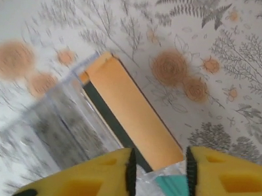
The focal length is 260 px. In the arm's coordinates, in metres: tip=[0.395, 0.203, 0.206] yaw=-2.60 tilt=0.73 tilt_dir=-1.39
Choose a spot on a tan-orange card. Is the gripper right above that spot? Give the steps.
Tan-orange card: at (134, 114)
Going straight down, the gripper lands at: (116, 140)
Error right in the image ≈ 0.009 m
Error up in the image ≈ 0.019 m
Image right, in the arm's axes = (cos(yaw), sin(yaw)) = (cos(-2.60), sin(-2.60)) = (-0.857, -0.516)
Image up, in the arm's axes = (-sin(yaw), cos(yaw)) = (0.516, -0.857)
Move = error right × image right + error up × image up = 0.009 × (-0.857, -0.516) + 0.019 × (0.516, -0.857) = (0.002, -0.021) m
Goal = tip + move = (0.395, 0.203) + (0.002, -0.021) = (0.397, 0.182) m
Length of the move = √(0.002² + (-0.021)²) = 0.021 m
Lined up (within 0.02 m)? 0.021 ≥ 0.02, so no
